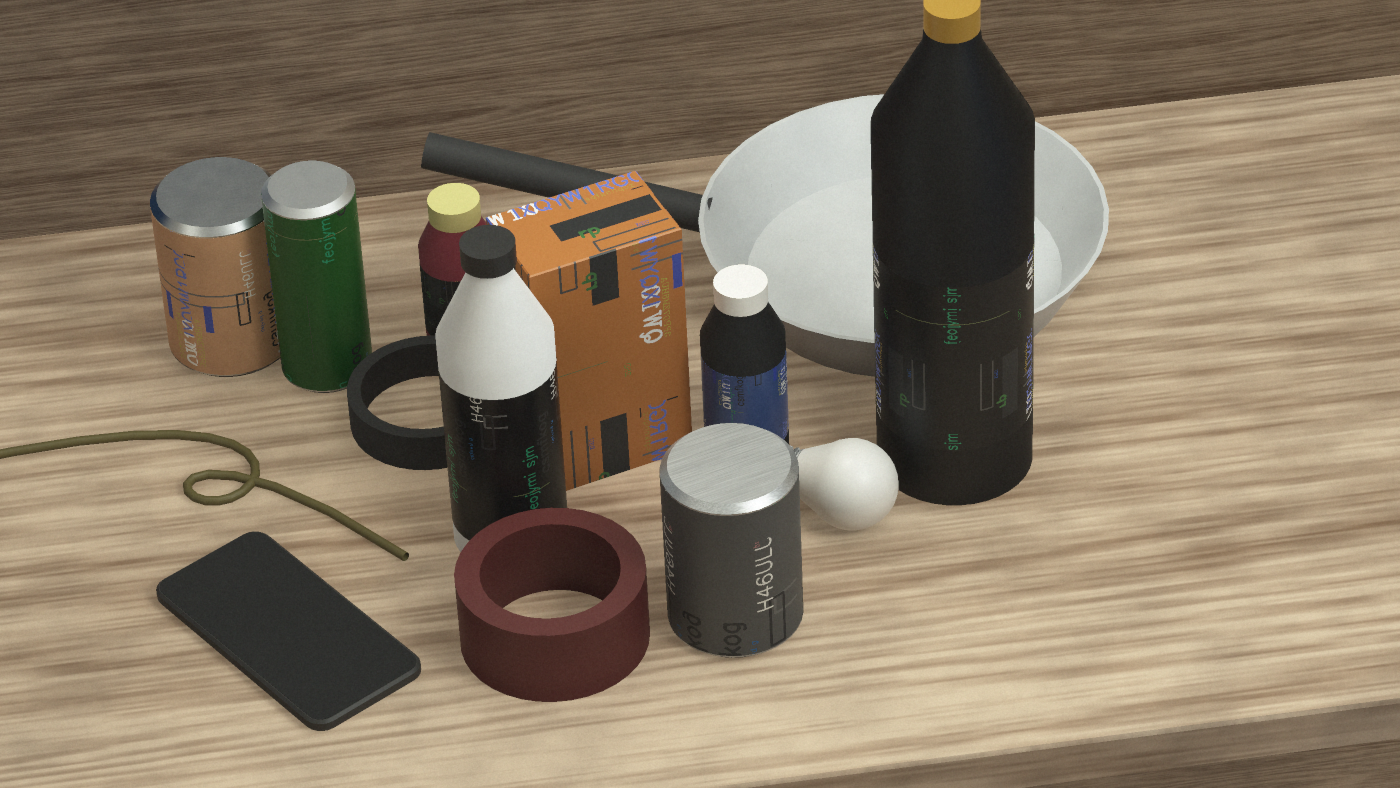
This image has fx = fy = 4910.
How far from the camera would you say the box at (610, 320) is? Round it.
2.7 m.
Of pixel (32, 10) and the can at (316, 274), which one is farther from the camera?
Pixel (32, 10).
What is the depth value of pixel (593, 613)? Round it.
2.6 m.
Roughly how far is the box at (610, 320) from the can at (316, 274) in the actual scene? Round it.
0.2 m.
